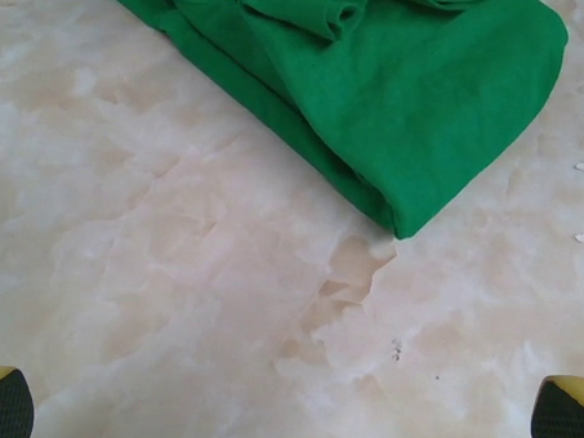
(1) Work out how far the spot at pixel column 580, row 1 is from the camera's viewpoint.
Solution: ~39.3cm
(2) Work out how far the spot at pixel column 328, row 233 is from the camera's viewpoint.
Solution: ~26.7cm
(3) Work out how far the spot at pixel column 499, row 407 is from the camera's viewpoint.
Solution: ~22.4cm
(4) Work out how far the spot at pixel column 477, row 222 is from the camera's viewpoint.
Solution: ~27.6cm
